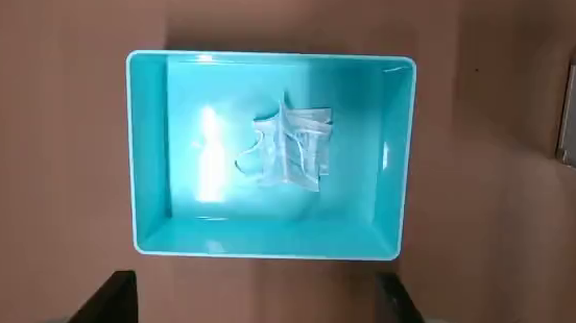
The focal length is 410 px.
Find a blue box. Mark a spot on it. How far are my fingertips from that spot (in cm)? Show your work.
Where the fingertips would meet: pixel (259, 278), depth ≈ 15.6 cm
Blue box: pixel (196, 102), depth ≈ 55.3 cm
Forward = object depth - fingertip depth = 55.3 - 15.6 = 39.7 cm
Right of the fingertips ≈ -10.6 cm
Down from the fingertips ≈ -11.2 cm
Total distance = √(forward² + right² + down²) = √(39.7² + (-10.6)² + (-11.2)²) = 42.6 cm
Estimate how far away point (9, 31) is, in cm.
53.3
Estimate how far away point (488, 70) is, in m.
0.545
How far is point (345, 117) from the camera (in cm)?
55.7
